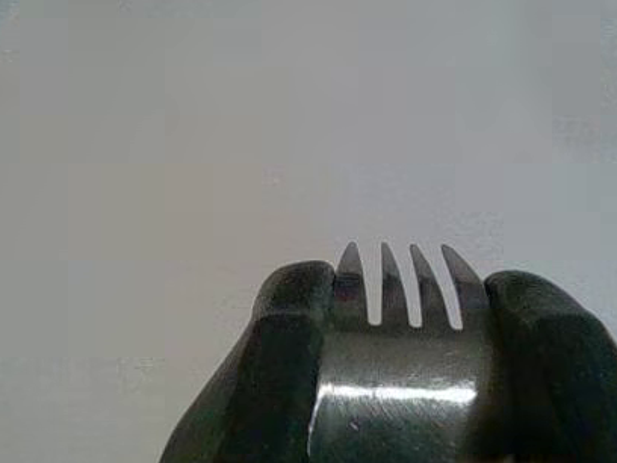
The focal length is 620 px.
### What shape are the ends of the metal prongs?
Tapered and pointed

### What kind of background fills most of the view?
A plain, pale grey surface

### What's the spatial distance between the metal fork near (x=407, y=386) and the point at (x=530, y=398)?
15 mm

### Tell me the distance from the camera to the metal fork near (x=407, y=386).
77 mm

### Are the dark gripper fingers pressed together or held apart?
They are held apart, with the metal piece between them.

